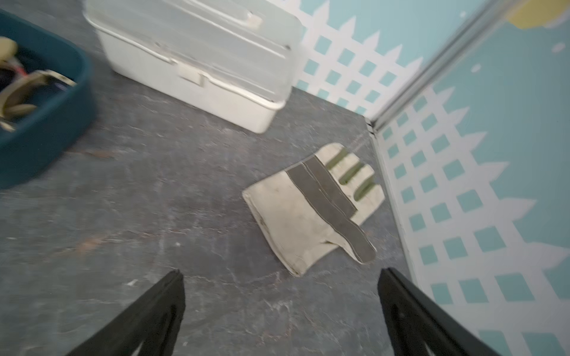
The side-to-side move that centers the gripper on the storage box at (214, 52) is 3.4in left.
For the fingertips to be even with the storage box at (214, 52), the arm must advance 9.0in.
To be aimed dead at the storage box at (214, 52), I should move in my camera view up.
